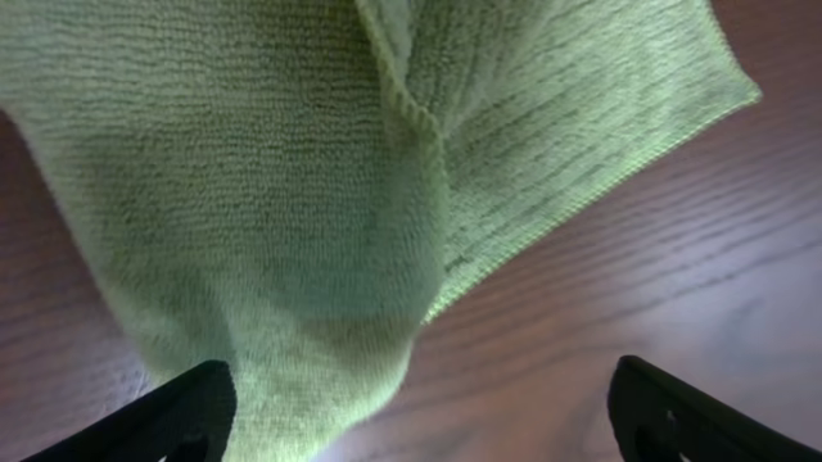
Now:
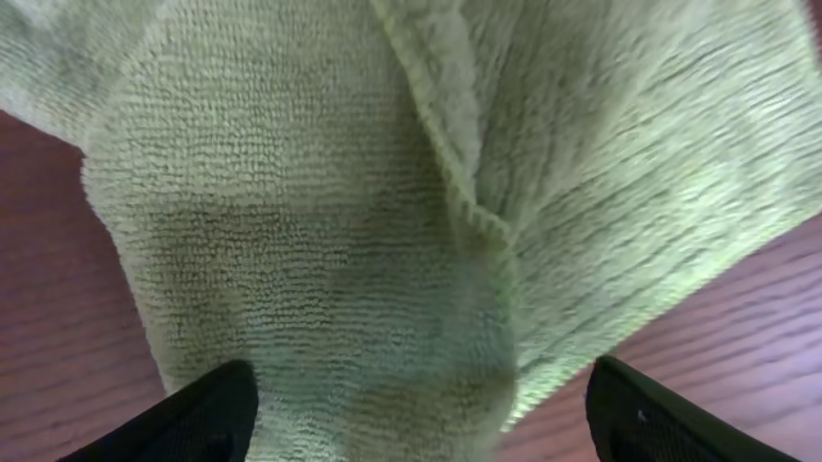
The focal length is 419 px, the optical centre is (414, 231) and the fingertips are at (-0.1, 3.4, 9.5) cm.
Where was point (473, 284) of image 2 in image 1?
[405, 177]
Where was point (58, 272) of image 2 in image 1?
out of view
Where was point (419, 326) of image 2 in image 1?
[354, 220]
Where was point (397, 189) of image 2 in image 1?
[331, 85]
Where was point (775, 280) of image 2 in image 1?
[656, 195]
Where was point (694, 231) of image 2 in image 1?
[594, 149]
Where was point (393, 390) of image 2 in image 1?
[332, 279]
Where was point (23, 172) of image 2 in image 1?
out of view
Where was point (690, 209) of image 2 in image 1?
[593, 129]
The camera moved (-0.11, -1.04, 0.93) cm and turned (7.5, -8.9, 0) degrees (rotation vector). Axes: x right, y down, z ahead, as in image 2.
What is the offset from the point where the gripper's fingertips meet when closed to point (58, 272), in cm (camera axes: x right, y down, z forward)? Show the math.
In image 1: out of view, so can't triangulate
Estimated depth ~ 10.1 cm
Right of the camera = (x - centre x) * depth / focal length = (58 - 414) * 10.1 / 419 = -8.6 cm
Down from the camera = (y - centre y) * depth / focal length = (272 - 231) * 10.1 / 419 = 1.0 cm
Offset = (right, down, depth) - fingertips = (-8.6, 1.0, 10.1) - (-0.1, 3.4, 9.5) = (-8.5, -2.4, 0.6) cm
Would the fingertips close on that exact spot? no
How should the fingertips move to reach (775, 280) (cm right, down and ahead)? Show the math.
In image 1: (656, 195)
Lens distortion: small
Corrected for the turn = (656, 195) rotated by (-7.5, 8.9, 0) degrees = (751, 249)
Shift in y = 249 - 280 = -31 px
Pixels from centre = 249 - 231 = 18 px
Depth = (focal length * move down - pixels from centre * move ahead) / shift = (419 * (-1.04) - 18 * 0.93) / (-31) = (-435.76 - 16.74) / (-31) = -452.5 / (-31) = 14.6 cm
Right of the camera ~ 12.8 cm
Down from the camera ~ 1.7 cm
Offset = (right, down, depth) - fingertips = (12.8, 1.7, 14.6) - (-0.1, 3.4, 9.5) = (12.9, -1.7, 5.1) cm
Would the fingertips close on that exact spot? no
